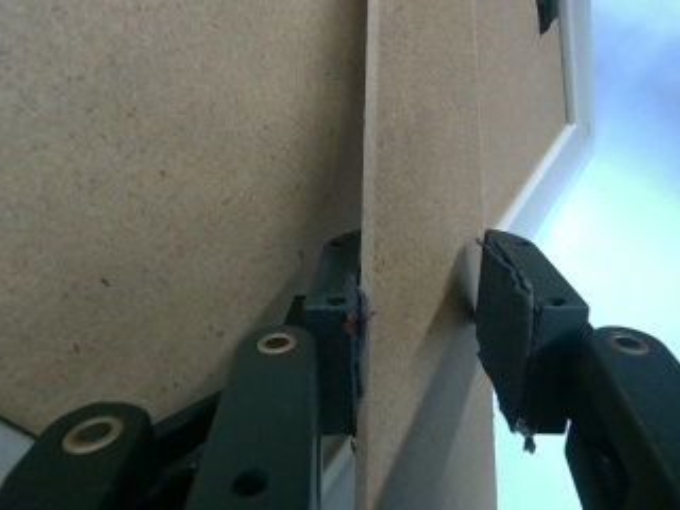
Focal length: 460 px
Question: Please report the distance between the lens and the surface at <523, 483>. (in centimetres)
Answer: 15.5

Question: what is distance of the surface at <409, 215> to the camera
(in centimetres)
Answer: 9.0

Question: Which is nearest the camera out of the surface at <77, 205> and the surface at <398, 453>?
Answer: surface at <398, 453>

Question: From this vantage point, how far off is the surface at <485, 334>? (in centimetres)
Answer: 8.9

